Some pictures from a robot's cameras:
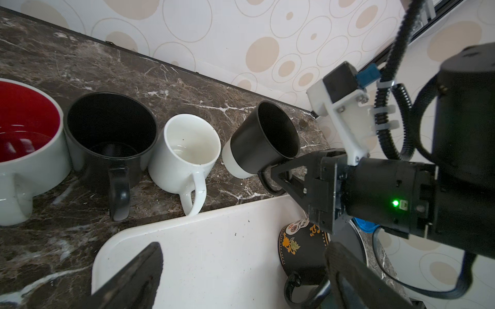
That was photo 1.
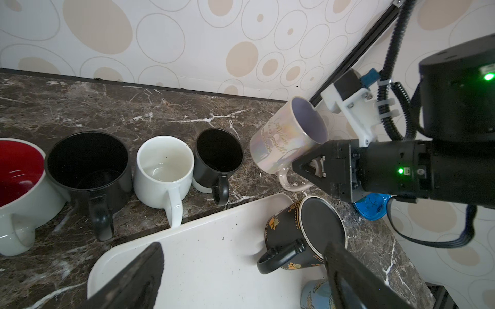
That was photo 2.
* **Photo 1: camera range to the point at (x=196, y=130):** 0.278 meters
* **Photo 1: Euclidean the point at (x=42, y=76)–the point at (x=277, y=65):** 0.535 meters
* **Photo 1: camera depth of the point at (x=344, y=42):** 0.559 meters
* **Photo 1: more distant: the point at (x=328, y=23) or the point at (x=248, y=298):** The point at (x=328, y=23)
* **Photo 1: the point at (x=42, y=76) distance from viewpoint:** 0.251 meters
